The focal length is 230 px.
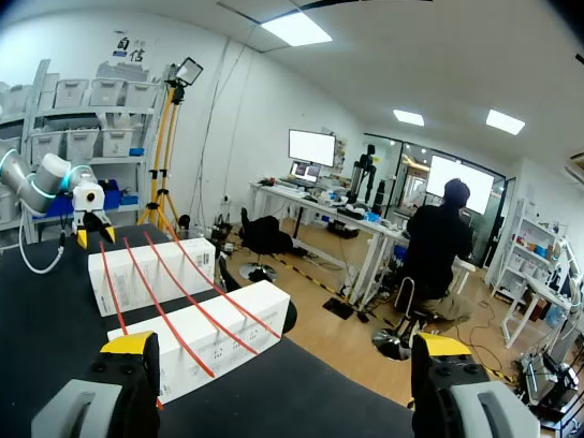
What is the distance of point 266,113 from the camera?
311.8 cm

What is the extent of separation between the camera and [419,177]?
15.821 ft

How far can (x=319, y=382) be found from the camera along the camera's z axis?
0.978ft

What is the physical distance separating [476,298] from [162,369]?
3.783m

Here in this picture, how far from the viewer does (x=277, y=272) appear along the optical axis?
87.28 inches

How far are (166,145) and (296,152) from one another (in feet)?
4.813

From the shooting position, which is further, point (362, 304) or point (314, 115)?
point (314, 115)

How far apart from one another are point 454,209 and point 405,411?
4.311ft

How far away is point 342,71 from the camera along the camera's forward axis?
286.7 cm

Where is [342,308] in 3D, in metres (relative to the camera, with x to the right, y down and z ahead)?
(0.442, 0.759, 1.797)

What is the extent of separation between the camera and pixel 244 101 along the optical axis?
2.756m

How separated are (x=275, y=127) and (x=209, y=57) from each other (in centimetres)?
152.7

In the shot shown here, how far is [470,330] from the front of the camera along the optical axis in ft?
5.374

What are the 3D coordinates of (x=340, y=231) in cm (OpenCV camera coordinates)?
(85.1, 20.8, 388.4)

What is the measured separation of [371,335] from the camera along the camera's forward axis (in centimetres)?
150.6

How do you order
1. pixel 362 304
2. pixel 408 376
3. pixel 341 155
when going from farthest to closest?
pixel 341 155 → pixel 362 304 → pixel 408 376

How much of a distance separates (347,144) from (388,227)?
12.973ft

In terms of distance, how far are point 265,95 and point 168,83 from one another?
182.6 centimetres

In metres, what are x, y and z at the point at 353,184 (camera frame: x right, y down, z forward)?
(1.088, -0.627, 3.880)

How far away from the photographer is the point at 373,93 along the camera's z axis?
340.8cm

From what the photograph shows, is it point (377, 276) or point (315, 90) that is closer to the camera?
point (377, 276)

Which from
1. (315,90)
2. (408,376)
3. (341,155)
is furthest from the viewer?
(341,155)
